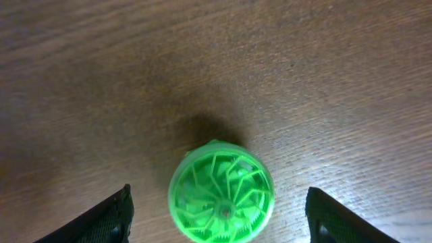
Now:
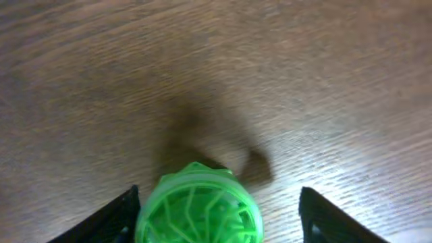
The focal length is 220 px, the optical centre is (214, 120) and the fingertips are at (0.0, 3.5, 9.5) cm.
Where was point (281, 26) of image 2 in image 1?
[312, 28]
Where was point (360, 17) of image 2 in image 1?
[378, 24]
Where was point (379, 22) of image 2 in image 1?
[395, 29]
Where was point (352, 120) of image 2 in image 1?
[368, 111]
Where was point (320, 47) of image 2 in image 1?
[343, 47]
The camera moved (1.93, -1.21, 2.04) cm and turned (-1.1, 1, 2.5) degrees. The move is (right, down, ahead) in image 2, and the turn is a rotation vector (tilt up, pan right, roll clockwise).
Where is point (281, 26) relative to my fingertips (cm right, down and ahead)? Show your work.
Match in image 1: (312, 28)
Lens distortion: small
With the camera's turn undone = (312, 28) rotated by (1.1, -1, -2.5) degrees = (304, 20)
Disparity in x = 304 − 281 = 23 px
Pixels from centre = 304 − 214 = 90 px
Depth = (focal length × move right − pixels from centre × move ahead) ÷ disparity = (220 × 1.93 − 90 × 2.04) ÷ 23 = (424.6 − 183.6) ÷ 23 = 241 ÷ 23 = 10.5 cm
Right of the camera = (x − centre x) × depth ÷ focal length = (281 − 214) × 10.5 ÷ 220 = 3.2 cm
Down from the camera = (y − centre y) × depth ÷ focal length = (26 − 120) × 10.5 ÷ 220 = -4.5 cm
Offset = (right, down, depth) − fingertips = (3.2, -4.5, 10.5) − (0.0, 3.5, 9.5) = (3.2, -8.0, 1.0) cm
If I closed now, would that point be between the fingertips? no
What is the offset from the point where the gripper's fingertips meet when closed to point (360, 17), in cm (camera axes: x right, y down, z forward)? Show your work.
Match in image 1: (378, 24)
Lens distortion: small
With the camera's turn undone = (378, 24) rotated by (1.1, -1, -2.5) degrees = (369, 13)
Disparity in x = 369 − 360 = 9 px, too small to triangulate
Depth by eye ≈ 10.7 cm
Right of the camera = (x − centre x) × depth ÷ focal length = (360 − 214) × 10.7 ÷ 220 = 7.1 cm
Down from the camera = (y − centre y) × depth ÷ focal length = (17 − 120) × 10.7 ÷ 220 = -5.0 cm
Offset = (right, down, depth) − fingertips = (7.1, -5.0, 10.7) − (0.0, 3.5, 9.5) = (7.1, -8.5, 1.2) cm
If I closed now, would that point be between the fingertips? no
